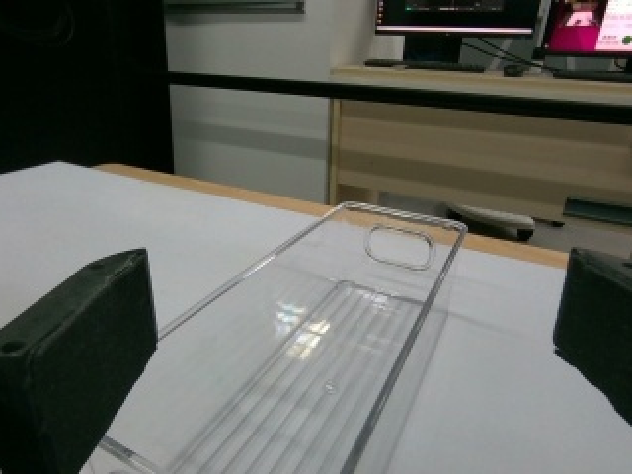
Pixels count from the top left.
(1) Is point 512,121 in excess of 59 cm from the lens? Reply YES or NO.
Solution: YES
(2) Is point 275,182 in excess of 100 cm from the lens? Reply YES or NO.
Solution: YES
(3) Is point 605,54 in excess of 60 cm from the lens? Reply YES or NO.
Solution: YES
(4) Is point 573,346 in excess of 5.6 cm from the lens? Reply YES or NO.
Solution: YES
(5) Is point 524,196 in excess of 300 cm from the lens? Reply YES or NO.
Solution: NO
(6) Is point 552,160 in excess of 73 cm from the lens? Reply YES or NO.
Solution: YES
